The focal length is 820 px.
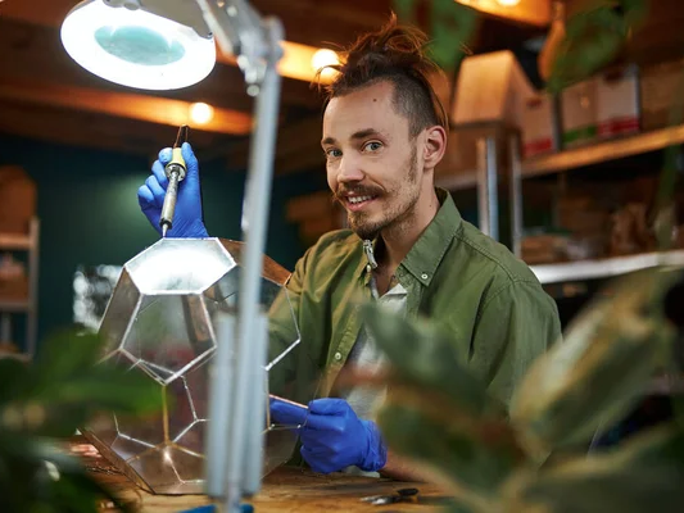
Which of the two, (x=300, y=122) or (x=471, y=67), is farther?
(x=300, y=122)

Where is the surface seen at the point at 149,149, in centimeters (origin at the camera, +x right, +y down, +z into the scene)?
(-143, -80, 604)

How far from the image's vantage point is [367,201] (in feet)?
5.57

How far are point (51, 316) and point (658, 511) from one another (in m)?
5.81

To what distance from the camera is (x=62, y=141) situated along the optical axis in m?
5.82

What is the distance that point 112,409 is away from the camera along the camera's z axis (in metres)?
0.42

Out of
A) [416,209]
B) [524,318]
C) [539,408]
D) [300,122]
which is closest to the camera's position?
[539,408]

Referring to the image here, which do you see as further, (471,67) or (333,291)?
(471,67)

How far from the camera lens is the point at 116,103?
4.82m

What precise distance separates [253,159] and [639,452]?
10.7 inches

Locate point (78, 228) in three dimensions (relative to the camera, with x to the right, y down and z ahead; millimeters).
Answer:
(-1887, -198, 5819)

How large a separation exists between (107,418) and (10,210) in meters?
4.63

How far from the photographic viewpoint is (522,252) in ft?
11.5

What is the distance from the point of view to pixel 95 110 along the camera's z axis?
15.7ft

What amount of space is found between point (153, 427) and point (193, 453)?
0.05 m

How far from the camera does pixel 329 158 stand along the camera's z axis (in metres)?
1.75

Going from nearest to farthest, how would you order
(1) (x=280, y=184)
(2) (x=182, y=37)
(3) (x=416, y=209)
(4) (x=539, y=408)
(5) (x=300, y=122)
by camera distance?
(4) (x=539, y=408) < (2) (x=182, y=37) < (3) (x=416, y=209) < (5) (x=300, y=122) < (1) (x=280, y=184)

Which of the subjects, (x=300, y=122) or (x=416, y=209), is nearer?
(x=416, y=209)

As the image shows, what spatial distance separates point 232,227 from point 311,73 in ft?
7.86

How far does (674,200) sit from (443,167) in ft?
3.86

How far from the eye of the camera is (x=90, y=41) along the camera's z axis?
1077 millimetres

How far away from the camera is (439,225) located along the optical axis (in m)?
1.71

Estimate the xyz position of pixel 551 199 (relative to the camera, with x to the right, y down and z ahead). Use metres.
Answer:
(1.03, -0.28, 4.05)
